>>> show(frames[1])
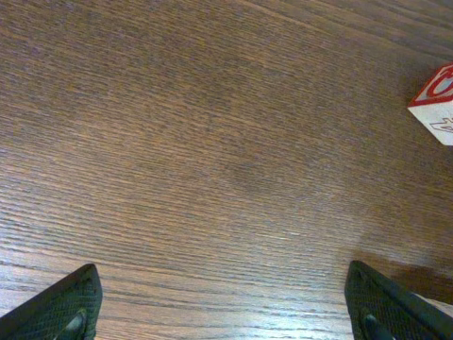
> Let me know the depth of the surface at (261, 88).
Approximately 15 cm.
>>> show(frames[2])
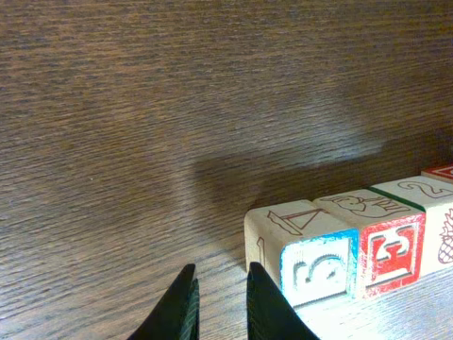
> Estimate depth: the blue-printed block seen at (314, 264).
Approximately 10 cm.
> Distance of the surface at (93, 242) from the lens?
The surface at (93, 242) sits about 11 cm away.
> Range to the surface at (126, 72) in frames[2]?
About 10 cm.
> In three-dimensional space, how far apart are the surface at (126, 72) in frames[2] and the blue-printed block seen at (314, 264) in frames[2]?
That's roughly 9 cm.
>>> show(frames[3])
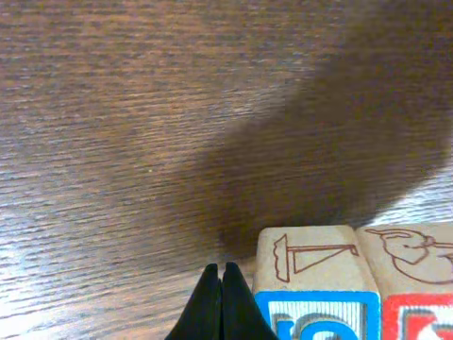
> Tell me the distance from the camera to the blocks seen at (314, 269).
Maybe 8 cm.
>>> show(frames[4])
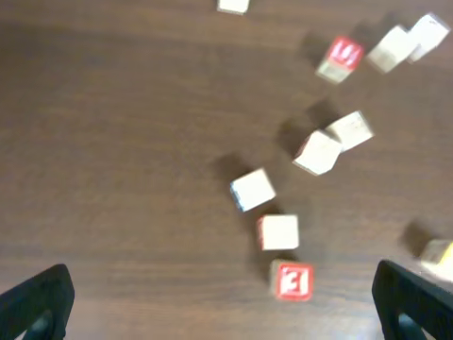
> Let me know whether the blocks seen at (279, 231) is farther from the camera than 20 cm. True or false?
True.
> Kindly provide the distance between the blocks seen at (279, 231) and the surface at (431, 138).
Somewhere around 21 cm.
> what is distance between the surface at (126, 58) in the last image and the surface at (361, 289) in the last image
Around 35 cm.
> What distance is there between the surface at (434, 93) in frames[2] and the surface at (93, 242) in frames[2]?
16 cm or so.
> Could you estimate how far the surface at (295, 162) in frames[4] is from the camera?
The surface at (295, 162) in frames[4] sits about 32 cm away.
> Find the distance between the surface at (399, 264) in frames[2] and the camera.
Maybe 11 cm.
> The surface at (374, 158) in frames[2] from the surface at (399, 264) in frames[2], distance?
The distance is about 5 cm.
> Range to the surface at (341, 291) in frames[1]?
The camera is 17 cm from the surface at (341, 291) in frames[1].
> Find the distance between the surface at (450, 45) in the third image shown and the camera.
That's 10 cm.
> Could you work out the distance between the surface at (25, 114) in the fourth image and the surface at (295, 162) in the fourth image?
I get 29 cm.
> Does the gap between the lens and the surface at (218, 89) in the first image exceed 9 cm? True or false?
True.
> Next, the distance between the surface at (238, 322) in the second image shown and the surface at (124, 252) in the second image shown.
~6 cm
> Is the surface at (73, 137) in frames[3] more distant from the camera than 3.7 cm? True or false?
True.
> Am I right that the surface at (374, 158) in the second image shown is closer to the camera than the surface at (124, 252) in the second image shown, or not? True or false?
False.
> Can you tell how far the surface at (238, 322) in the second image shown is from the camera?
13 cm from the camera.
